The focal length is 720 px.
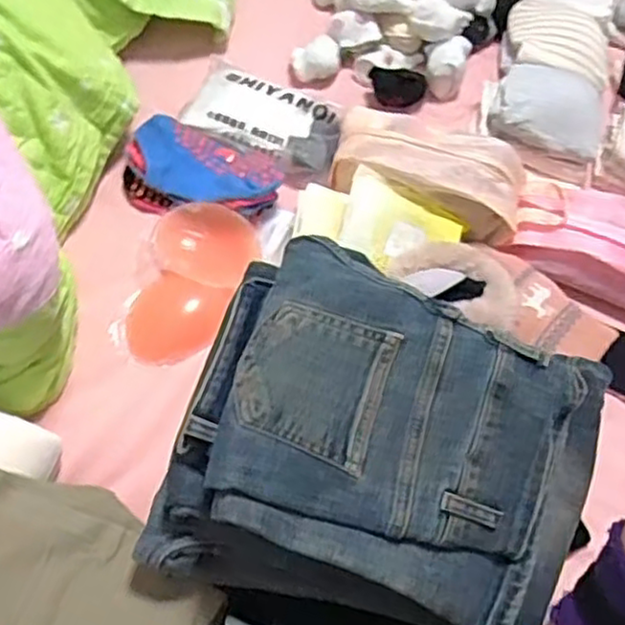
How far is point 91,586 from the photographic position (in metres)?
0.60

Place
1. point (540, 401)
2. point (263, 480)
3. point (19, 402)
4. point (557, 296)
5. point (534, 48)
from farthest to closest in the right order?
1. point (534, 48)
2. point (557, 296)
3. point (19, 402)
4. point (540, 401)
5. point (263, 480)

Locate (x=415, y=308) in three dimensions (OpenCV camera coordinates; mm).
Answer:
(82, -3, 571)

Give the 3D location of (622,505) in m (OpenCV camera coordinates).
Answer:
(0.315, 0.196, 0.735)

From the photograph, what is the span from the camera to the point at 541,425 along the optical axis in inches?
22.38

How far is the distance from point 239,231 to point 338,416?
0.34 meters

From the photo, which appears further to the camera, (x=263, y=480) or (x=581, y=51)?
(x=581, y=51)

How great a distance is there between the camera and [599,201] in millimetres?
824

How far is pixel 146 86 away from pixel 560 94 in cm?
60.1

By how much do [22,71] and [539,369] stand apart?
1.938 feet

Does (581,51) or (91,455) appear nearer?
(91,455)

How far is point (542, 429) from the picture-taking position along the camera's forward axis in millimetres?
569

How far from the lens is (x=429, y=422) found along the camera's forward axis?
1.810ft

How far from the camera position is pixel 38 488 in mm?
629

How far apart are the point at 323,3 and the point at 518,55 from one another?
28.7 centimetres

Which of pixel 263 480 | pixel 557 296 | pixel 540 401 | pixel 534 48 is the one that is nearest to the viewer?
pixel 263 480

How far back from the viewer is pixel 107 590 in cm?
60.7

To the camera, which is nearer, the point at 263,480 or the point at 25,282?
the point at 263,480

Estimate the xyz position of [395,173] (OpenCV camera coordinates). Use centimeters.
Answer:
(9.2, -15.3, 78.3)

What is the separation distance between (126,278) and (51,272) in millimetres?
185

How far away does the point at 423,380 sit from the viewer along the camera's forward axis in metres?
0.56

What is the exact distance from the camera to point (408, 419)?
54.9 centimetres

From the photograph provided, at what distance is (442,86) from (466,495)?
573 millimetres
